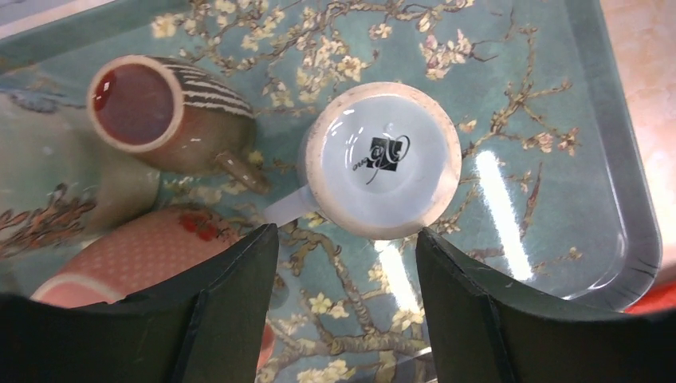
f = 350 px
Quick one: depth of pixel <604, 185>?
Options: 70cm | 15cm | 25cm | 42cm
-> 25cm
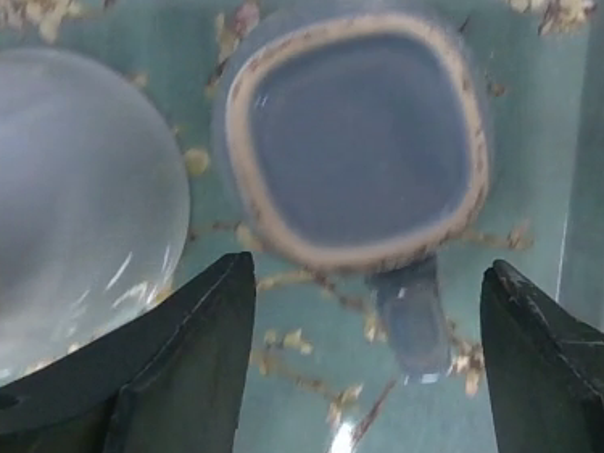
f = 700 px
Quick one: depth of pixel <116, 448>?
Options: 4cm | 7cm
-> 7cm
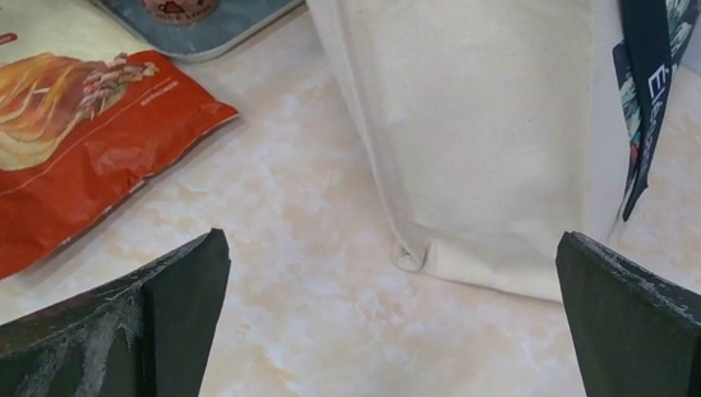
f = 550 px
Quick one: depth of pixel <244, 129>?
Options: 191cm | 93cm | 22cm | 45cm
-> 45cm
